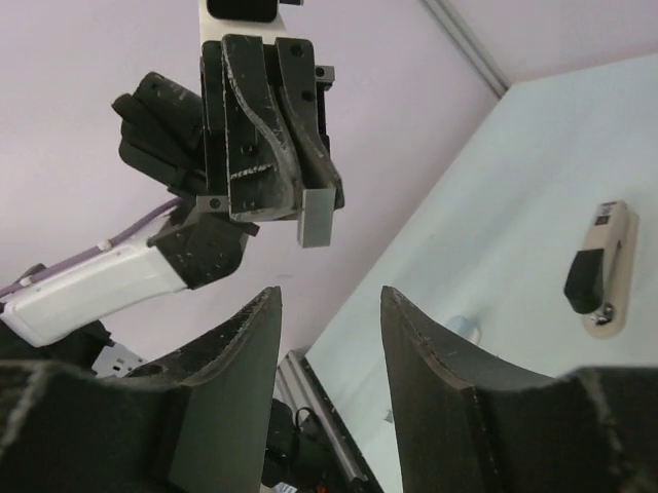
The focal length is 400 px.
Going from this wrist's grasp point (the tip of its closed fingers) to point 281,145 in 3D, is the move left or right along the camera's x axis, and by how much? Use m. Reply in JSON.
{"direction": "left", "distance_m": 0.023}

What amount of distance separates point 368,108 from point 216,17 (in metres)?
0.59

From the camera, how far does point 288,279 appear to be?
800 mm

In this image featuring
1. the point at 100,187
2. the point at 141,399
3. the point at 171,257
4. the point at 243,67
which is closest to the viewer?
the point at 141,399

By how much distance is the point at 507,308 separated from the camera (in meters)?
0.50

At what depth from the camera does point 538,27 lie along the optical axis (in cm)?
66.9

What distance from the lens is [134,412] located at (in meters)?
0.05

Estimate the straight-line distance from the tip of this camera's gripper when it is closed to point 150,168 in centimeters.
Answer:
20.9

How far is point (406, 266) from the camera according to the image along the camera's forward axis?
73.0cm

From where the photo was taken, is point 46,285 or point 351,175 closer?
point 46,285

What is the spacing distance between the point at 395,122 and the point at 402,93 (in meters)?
0.06

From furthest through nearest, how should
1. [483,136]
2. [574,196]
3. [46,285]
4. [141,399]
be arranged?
[483,136]
[574,196]
[46,285]
[141,399]

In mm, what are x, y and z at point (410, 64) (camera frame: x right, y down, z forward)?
(156, -376, 810)

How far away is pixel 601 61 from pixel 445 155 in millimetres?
317

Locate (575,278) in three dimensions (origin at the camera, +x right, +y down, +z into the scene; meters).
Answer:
(0.233, 0.028, 0.385)

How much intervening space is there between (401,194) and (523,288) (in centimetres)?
40.2

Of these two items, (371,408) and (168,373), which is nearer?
(168,373)

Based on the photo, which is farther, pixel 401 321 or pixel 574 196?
pixel 574 196

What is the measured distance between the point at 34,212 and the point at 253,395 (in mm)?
726

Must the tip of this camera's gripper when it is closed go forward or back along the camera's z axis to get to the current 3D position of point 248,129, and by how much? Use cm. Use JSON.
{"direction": "forward", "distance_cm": 6.0}

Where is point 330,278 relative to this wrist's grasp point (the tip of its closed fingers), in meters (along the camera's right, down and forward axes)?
(-0.006, 0.043, 0.681)

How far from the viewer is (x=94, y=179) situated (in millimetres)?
666

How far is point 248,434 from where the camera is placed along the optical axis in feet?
0.31

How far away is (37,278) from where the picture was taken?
1.145 feet

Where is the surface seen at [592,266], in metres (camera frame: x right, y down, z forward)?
(0.249, 0.016, 0.382)

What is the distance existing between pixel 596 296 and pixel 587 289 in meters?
0.01

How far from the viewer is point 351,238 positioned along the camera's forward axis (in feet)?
2.72
